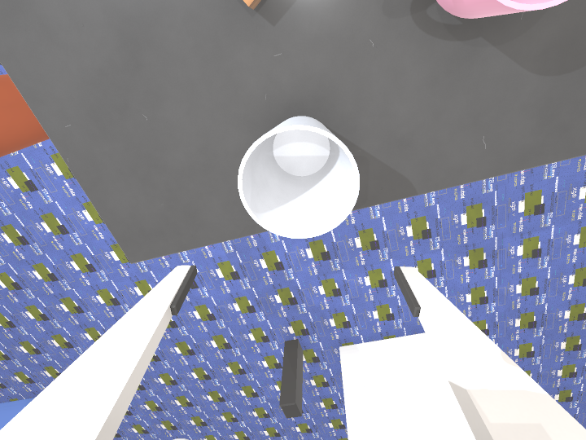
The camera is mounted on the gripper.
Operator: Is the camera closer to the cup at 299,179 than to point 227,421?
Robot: Yep
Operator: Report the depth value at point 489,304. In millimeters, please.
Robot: Roughly 1249 mm
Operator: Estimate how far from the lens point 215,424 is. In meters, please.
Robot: Roughly 1.724 m
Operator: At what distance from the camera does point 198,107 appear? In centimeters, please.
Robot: Roughly 30.3 cm
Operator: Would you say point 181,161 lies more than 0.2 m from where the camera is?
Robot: Yep
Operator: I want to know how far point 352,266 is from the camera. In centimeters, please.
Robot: Roughly 119.1 cm
